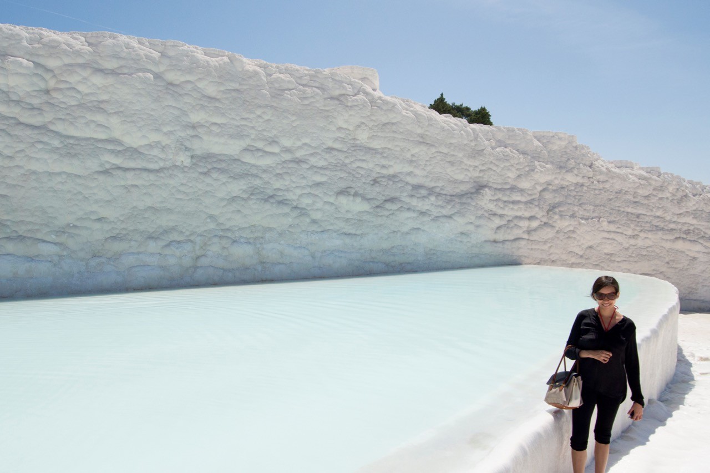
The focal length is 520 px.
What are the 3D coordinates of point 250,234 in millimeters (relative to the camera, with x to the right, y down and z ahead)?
(-1267, -27, 6301)

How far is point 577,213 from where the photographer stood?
28.0 ft

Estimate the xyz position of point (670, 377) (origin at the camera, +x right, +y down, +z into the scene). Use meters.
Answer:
(2.55, 1.14, 4.18)

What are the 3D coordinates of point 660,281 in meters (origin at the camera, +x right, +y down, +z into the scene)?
(3.72, 0.55, 6.30)

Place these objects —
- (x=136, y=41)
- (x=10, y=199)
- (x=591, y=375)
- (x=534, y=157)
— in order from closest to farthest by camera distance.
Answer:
(x=591, y=375)
(x=10, y=199)
(x=136, y=41)
(x=534, y=157)

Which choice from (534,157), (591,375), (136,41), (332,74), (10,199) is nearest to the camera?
(591,375)

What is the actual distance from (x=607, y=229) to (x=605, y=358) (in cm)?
733

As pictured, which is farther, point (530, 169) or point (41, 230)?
point (530, 169)

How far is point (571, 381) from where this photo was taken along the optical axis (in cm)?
199

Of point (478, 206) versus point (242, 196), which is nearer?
point (242, 196)

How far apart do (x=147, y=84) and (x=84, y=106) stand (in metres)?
0.74

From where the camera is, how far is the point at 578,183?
871 cm

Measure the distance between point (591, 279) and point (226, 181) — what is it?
4.85 m

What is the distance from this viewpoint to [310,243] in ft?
21.8

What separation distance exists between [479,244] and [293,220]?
307cm

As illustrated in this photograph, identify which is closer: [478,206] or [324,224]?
[324,224]

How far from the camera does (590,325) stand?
2041 mm

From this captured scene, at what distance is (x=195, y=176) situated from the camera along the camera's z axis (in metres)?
6.12

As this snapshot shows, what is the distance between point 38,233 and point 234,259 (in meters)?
2.02

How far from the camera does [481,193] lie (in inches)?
317

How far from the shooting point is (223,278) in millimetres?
6082

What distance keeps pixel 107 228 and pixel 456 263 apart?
189 inches

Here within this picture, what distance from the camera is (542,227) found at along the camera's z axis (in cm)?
838
